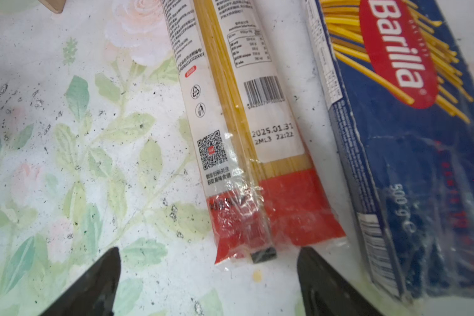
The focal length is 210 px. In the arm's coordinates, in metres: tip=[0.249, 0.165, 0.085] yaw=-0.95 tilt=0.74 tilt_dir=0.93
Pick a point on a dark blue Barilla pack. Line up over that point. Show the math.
Dark blue Barilla pack: pixel (431, 180)
Where the gripper would land: (228, 235)
Error right in the image ~ 0.109 m
Error up in the image ~ 0.032 m
Image right, in the arm's axes = (cos(yaw), sin(yaw)) = (cos(-0.95), sin(-0.95)) = (0.582, -0.813)
Image up, in the arm's axes = (-sin(yaw), cos(yaw)) = (0.813, 0.582)
Move = error right * image right + error up * image up = 0.109 * (0.582, -0.813) + 0.032 * (0.813, 0.582) = (0.089, -0.070) m
Target = tip + move = (0.249, 0.165) + (0.089, -0.070) = (0.338, 0.095) m
Length of the move = sqrt(0.089**2 + (-0.070)**2) = 0.113 m
Already lined up (within 0.02 m)? 0.113 >= 0.02, so no
